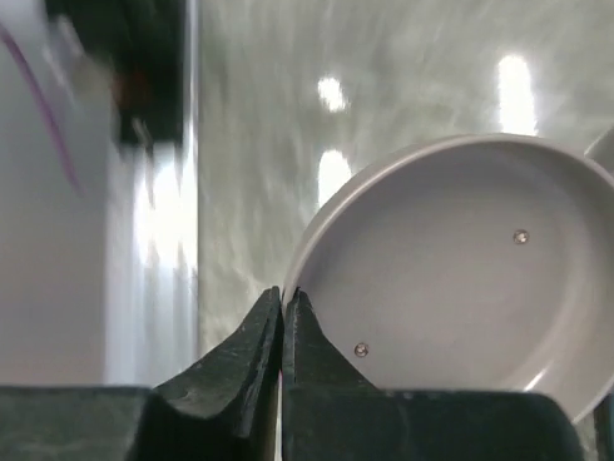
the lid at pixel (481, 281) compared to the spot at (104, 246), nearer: The lid at pixel (481, 281).
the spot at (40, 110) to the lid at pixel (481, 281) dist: 19.3 inches.
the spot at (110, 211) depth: 18.0 inches.
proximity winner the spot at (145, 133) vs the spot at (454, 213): The spot at (454, 213).
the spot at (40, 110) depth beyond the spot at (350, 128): 4.0 inches.
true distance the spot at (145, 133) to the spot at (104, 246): 4.4 inches.
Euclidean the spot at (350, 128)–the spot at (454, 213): 10.2 inches.
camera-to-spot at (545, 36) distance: 14.1 inches.
